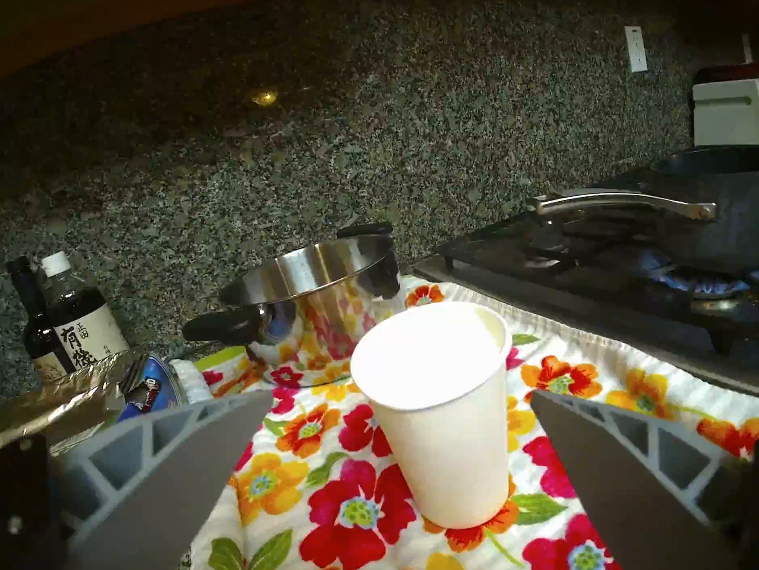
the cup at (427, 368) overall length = 124 millimetres.
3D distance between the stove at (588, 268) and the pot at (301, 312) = 324 millimetres.
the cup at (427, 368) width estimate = 65 millimetres.
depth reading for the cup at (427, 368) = 228 millimetres.
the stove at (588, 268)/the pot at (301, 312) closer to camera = The pot.
